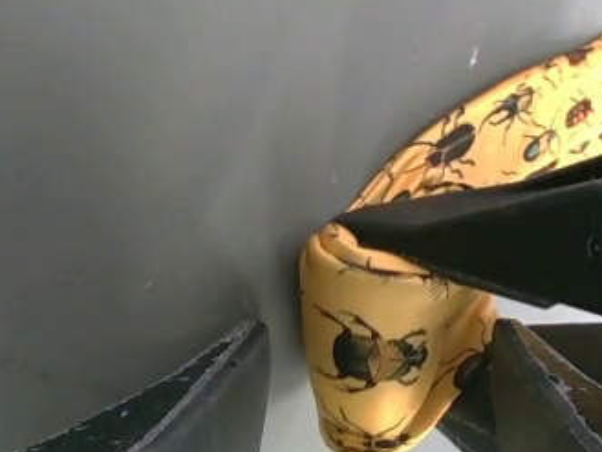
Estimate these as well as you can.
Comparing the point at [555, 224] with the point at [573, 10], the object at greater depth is the point at [573, 10].
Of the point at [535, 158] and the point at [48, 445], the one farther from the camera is the point at [535, 158].
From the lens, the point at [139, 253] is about 4.9 inches away.
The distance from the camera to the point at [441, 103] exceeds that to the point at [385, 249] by 1.9 inches.
